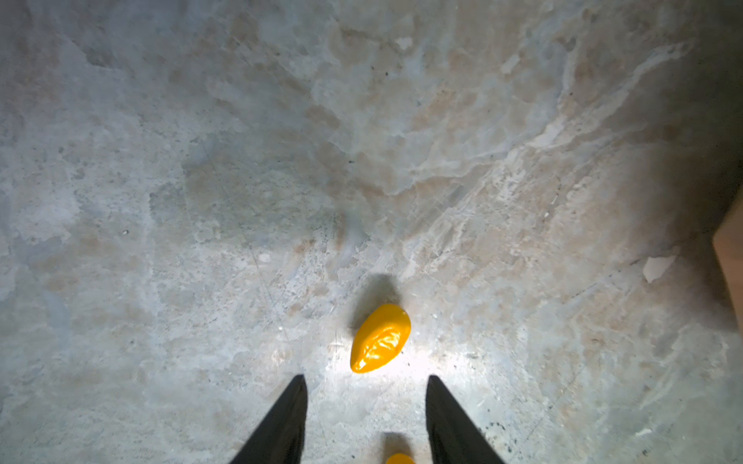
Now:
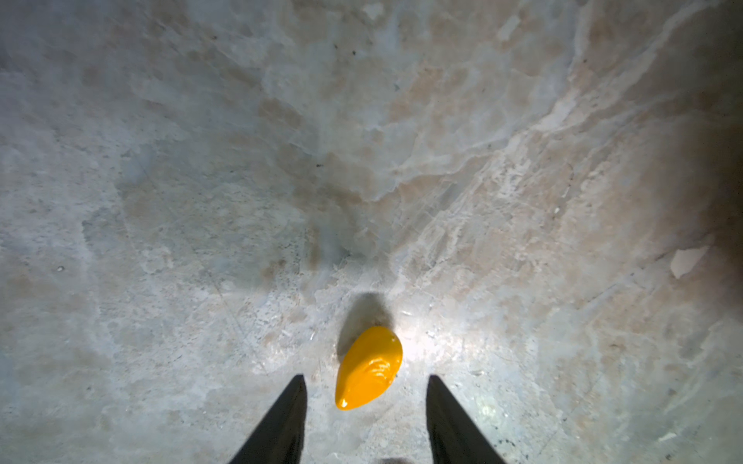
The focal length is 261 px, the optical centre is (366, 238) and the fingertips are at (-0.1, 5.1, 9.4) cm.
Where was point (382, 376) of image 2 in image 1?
[392, 343]
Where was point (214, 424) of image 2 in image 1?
[236, 386]
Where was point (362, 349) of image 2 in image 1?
[375, 321]
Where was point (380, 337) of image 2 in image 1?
[392, 311]
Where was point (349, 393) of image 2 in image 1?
[363, 357]
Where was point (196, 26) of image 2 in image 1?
[264, 44]
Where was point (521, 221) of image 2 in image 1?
[516, 222]
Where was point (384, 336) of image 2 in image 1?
[396, 310]
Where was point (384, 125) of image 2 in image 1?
[406, 133]
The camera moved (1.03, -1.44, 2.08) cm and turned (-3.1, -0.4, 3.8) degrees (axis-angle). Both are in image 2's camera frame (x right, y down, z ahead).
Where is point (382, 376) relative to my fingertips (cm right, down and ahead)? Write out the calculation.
In image 1: (392, 343)
Lens distortion: small
Corrected for the turn = (392, 343) rotated by (3.1, 0.4, -3.8) degrees = (400, 325)
Disparity in y = 325 - 376 = -51 px
Pixels from centre = 325 - 238 = 87 px
Depth = (focal length × move down - pixels from centre × move ahead) / disparity = (261 × (-1.44) - 87 × 2.08) / (-51) = (-375.84 - 180.96) / (-51) = -556.8 / (-51) = 10.9 cm
Right of the camera ≈ 0.7 cm
Down from the camera ≈ 5.4 cm
From the fingertips = (right, down, depth) - fingertips = (0.7, 5.4, 10.9) - (-0.1, 5.1, 9.4) = (0.8, 0.3, 1.5) cm
Is that point where the fingertips would close? maybe
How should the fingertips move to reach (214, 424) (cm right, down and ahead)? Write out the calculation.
In image 1: (236, 386)
Lens distortion: small
Corrected for the turn = (236, 386) rotated by (3.1, 0.4, -3.8) degrees = (251, 375)
Disparity in y = 375 - 424 = -49 px
Pixels from centre = 375 - 238 = 137 px
Depth = (focal length × move down - pixels from centre × move ahead) / disparity = (261 × (-1.44) - 137 × 2.08) / (-49) = (-375.84 - 284.96) / (-49) = -660.8 / (-49) = 13.5 cm
Right of the camera ≈ -7.9 cm
Down from the camera ≈ 9.0 cm
From the fingertips = (right, down, depth) - fingertips = (-7.9, 9.0, 13.5) - (-0.1, 5.1, 9.4) = (-7.8, 3.9, 4.1) cm
Is that point where the fingertips would close? no
